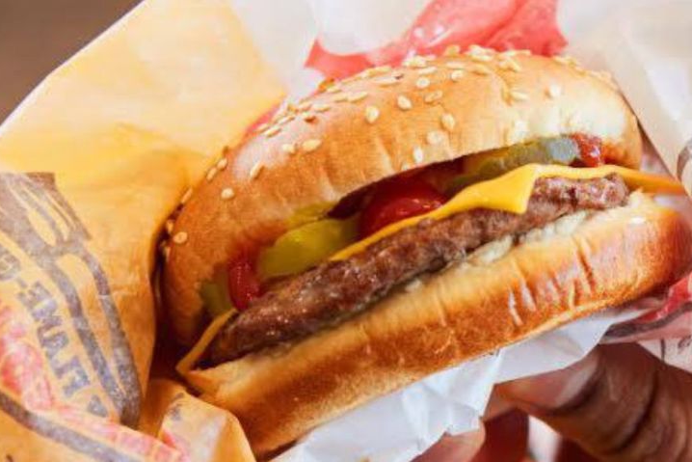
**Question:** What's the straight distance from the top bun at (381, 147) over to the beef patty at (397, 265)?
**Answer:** About 2.4 cm

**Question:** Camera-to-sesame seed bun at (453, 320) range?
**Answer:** About 31.4 cm

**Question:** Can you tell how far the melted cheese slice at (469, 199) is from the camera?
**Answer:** About 31.7 cm

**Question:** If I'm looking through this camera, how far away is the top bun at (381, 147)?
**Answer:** About 32.0 cm

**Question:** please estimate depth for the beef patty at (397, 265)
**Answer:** About 31.5 cm

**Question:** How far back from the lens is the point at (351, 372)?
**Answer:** About 31.9 cm

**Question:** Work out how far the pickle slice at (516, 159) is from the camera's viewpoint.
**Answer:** About 32.6 cm

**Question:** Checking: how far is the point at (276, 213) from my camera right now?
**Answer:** About 32.6 cm

